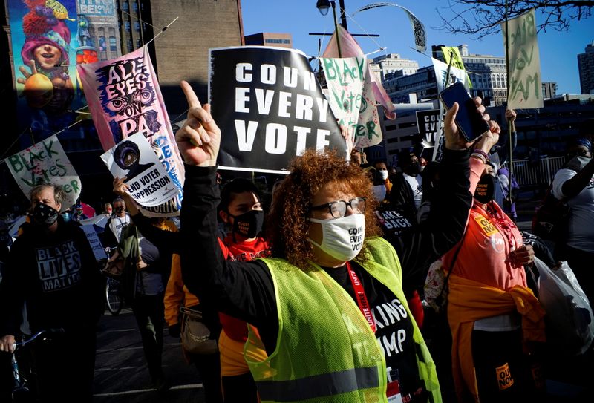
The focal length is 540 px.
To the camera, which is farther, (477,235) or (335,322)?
(477,235)

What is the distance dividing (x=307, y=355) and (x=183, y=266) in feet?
1.87

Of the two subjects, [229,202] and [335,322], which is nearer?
[335,322]

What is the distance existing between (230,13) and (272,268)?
66115mm

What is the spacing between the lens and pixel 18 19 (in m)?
44.1

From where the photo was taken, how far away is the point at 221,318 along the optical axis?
300cm

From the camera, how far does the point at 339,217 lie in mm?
2252

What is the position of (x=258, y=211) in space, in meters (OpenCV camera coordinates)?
(-0.26, 0.06, 3.60)

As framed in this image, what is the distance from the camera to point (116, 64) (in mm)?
5859

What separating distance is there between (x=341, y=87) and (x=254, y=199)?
280 cm

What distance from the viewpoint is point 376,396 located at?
202cm

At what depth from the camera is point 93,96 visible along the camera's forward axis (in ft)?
18.8

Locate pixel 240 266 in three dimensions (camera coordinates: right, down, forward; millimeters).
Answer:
(-215, 248, 2043)

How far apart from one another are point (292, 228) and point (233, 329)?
1.02m

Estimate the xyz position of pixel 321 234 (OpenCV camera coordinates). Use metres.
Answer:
(0.10, 0.14, 2.24)

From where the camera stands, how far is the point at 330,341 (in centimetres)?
200

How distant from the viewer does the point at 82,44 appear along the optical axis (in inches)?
1950

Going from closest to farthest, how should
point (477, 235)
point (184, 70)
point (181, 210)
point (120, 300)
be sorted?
point (181, 210) < point (477, 235) < point (120, 300) < point (184, 70)

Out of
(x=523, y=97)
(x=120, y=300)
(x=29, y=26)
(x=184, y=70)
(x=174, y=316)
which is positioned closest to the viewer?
(x=174, y=316)

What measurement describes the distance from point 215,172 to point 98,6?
182 feet

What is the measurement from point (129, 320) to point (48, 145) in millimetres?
3961

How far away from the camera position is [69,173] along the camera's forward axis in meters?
7.16

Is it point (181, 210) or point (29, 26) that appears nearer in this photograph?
point (181, 210)
